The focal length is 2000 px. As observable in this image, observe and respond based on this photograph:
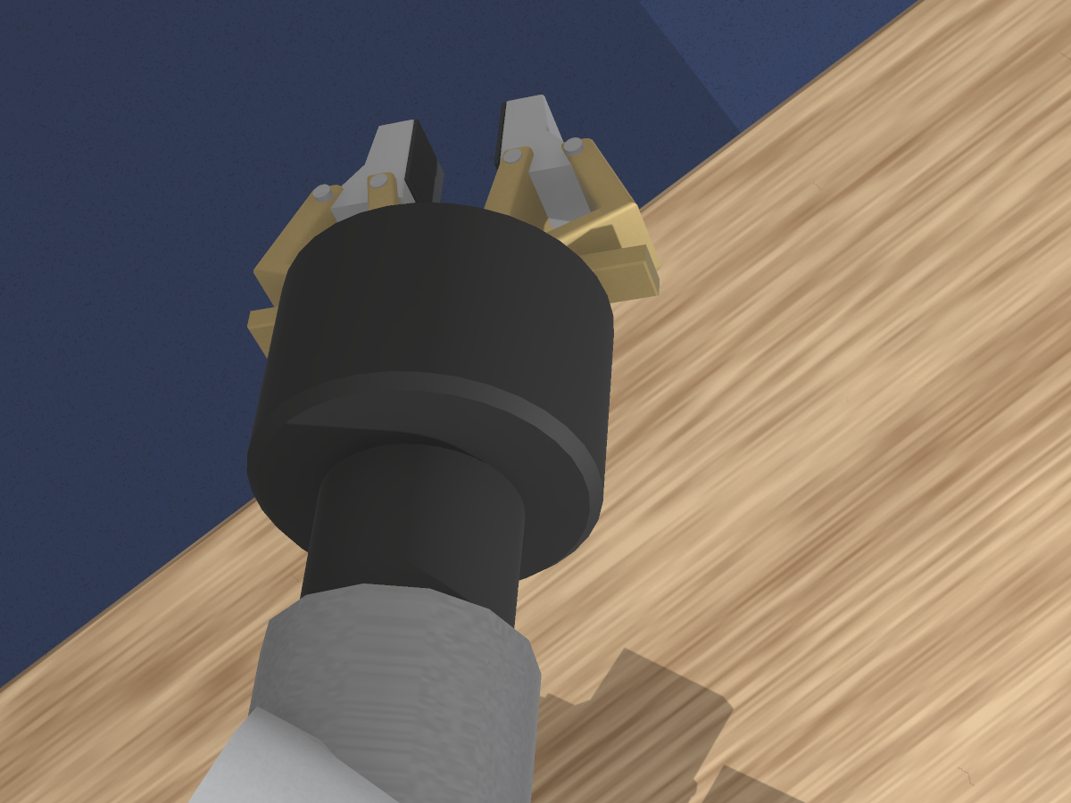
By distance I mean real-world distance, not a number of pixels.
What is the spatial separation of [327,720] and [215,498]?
4.061 feet

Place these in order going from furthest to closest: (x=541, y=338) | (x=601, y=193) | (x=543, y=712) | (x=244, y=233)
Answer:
(x=244, y=233), (x=543, y=712), (x=601, y=193), (x=541, y=338)

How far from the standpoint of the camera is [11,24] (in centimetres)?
161.4

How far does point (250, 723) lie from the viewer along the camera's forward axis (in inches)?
13.96

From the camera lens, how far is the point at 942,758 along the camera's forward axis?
0.85 m

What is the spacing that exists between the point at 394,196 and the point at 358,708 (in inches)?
6.10

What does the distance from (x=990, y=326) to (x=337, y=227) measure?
0.49 meters

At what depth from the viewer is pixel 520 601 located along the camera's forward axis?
0.86m

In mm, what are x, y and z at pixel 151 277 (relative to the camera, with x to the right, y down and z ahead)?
(-307, -100, 1598)

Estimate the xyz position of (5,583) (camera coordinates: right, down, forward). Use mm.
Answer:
(-419, 144, 1578)

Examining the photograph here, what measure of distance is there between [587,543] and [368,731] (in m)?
0.50

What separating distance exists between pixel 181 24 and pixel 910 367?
0.92 metres

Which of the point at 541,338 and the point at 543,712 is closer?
the point at 541,338

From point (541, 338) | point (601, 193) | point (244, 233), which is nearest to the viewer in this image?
point (541, 338)

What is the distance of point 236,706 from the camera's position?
0.85m

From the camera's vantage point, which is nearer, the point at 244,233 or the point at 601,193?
the point at 601,193

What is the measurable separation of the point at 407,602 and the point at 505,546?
0.117ft

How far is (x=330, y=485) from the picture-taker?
0.42m

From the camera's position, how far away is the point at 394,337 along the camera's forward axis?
1.343 ft

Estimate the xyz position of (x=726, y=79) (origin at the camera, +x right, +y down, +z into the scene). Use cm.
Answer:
(15.4, -26.0, 161.1)

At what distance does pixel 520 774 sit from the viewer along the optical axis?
37.8 cm

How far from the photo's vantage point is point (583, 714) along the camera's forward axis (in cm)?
85.3

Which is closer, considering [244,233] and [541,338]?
[541,338]
